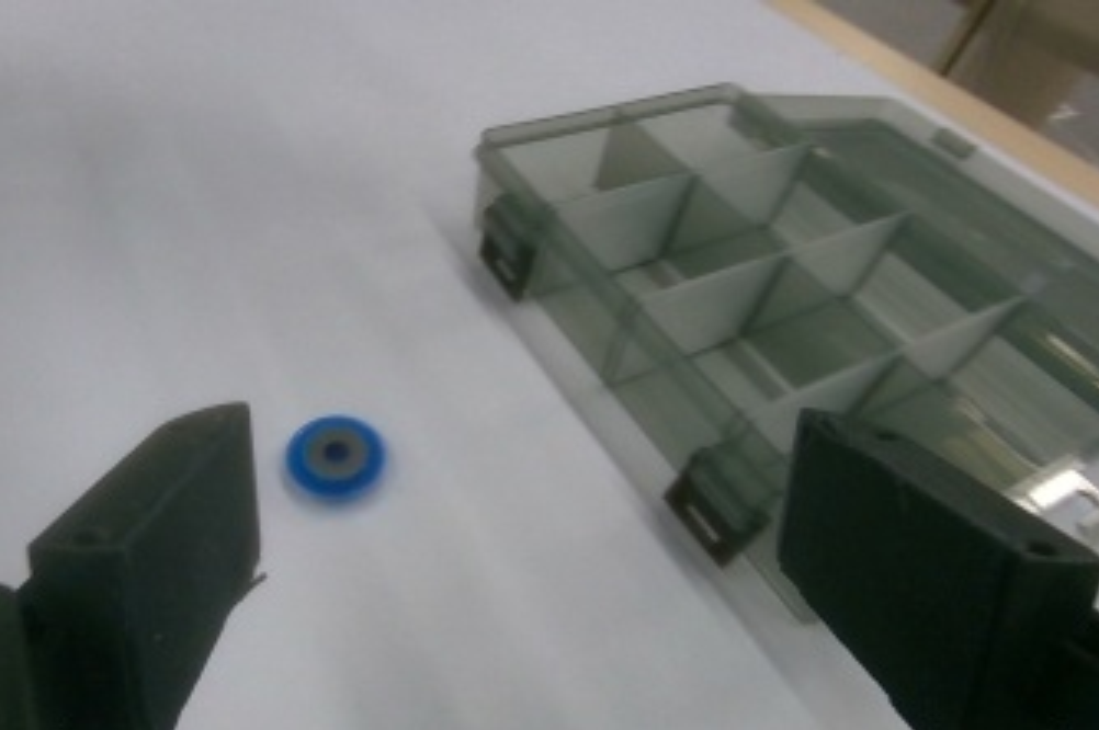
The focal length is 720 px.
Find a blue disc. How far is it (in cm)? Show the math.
Pixel: (333, 455)
Edge pixels: (287, 457), (383, 457)
Span in the image = 383 - 287 = 96 px
Real span ≈ 2.8 cm
Distance = focal length * real span / span in the image = 720 * 2.8 / 96 = 21.0 cm
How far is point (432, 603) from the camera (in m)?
0.190
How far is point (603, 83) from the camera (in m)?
0.386
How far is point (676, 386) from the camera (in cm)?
20.4
